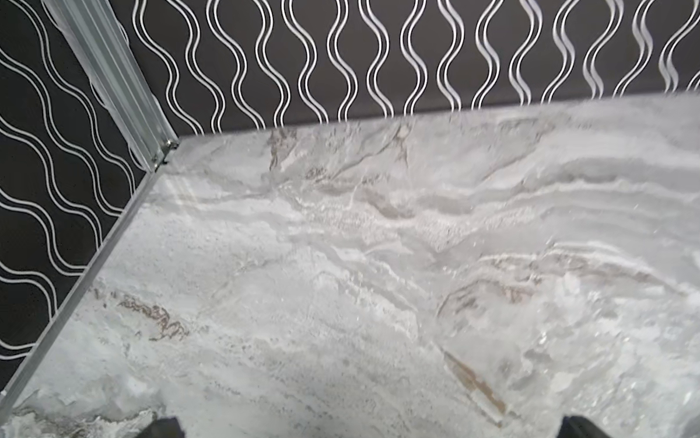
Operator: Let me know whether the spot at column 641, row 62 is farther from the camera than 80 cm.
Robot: no
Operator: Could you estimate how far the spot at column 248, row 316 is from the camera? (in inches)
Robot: 11.1 in
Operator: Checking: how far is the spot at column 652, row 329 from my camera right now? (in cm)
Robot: 22.6 cm
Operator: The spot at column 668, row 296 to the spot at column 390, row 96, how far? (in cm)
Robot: 33.3 cm
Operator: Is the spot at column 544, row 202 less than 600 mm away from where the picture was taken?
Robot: yes
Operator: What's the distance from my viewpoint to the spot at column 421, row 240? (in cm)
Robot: 30.6 cm
